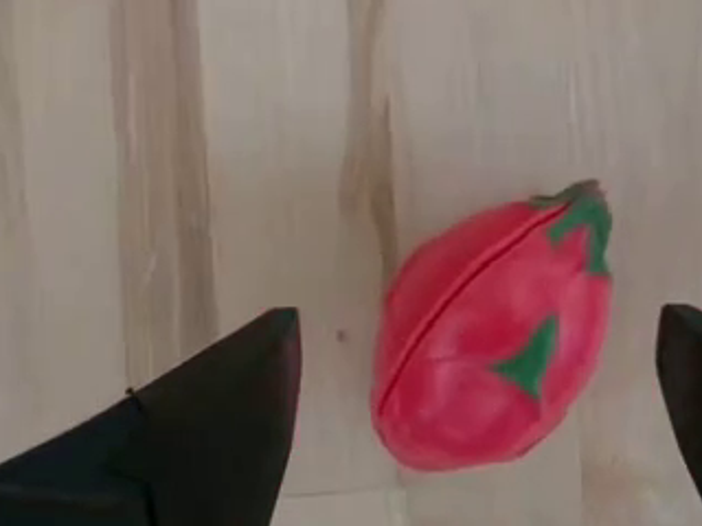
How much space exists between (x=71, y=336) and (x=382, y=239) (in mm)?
84

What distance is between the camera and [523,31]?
0.176 metres

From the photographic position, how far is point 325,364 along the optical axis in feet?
0.619

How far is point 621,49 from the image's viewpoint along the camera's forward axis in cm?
17.5

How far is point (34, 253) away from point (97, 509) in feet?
0.490

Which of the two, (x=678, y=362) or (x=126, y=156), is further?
(x=126, y=156)

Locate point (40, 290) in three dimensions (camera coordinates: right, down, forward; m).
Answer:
(-0.079, 0.007, 0.189)

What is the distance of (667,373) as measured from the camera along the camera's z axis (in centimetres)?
10.0

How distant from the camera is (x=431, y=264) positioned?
0.496 feet

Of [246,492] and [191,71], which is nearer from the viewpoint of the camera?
[246,492]

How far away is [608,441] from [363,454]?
0.066 m

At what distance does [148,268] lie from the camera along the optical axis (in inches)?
7.38

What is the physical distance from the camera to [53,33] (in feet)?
0.594

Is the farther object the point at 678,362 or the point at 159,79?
the point at 159,79

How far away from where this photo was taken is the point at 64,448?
6.7 cm

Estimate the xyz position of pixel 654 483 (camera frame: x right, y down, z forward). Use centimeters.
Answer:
(8.2, 5.9, 19.0)

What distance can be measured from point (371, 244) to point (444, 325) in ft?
0.150

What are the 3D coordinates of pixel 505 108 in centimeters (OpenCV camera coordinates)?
(4.0, -4.0, 17.8)

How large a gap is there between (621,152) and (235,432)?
0.137 meters

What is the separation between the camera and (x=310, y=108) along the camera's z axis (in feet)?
0.593

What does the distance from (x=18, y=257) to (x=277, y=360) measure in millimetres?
122
